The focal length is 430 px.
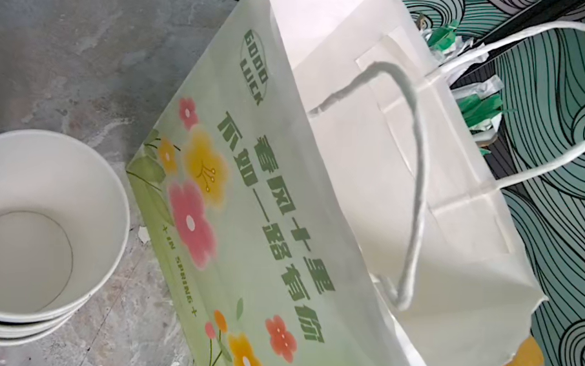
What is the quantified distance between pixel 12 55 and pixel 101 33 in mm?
91

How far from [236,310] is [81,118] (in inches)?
9.22

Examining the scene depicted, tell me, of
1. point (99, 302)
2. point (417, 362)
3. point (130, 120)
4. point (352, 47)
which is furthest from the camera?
point (130, 120)

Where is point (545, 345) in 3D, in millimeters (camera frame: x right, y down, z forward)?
(398, 238, 736)

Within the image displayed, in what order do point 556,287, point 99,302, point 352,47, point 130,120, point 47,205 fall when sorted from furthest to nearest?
point 556,287, point 130,120, point 99,302, point 352,47, point 47,205

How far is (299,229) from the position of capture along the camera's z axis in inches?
9.14

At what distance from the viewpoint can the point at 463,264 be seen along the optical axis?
0.942 ft

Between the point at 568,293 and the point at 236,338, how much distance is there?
23.98 inches

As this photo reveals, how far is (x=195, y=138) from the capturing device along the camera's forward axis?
0.296m

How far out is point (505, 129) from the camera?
2.624 ft

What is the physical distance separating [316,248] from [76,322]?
0.783 ft

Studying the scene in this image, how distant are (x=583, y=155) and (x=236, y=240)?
25.39 inches

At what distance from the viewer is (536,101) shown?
2.504 ft

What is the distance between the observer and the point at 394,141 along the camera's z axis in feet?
0.978

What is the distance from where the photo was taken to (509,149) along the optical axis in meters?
0.794

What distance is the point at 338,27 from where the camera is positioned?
29.6cm

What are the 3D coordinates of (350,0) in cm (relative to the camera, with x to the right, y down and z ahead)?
(3.6, -10.8, 27.3)

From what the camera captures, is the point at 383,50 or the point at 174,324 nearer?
the point at 383,50

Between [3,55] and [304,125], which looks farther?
[3,55]

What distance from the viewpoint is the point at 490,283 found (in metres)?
0.279

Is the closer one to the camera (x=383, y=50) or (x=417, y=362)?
(x=417, y=362)

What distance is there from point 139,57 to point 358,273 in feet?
1.206

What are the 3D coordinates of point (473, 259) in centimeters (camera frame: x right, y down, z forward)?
(11.3, 4.4, 28.5)
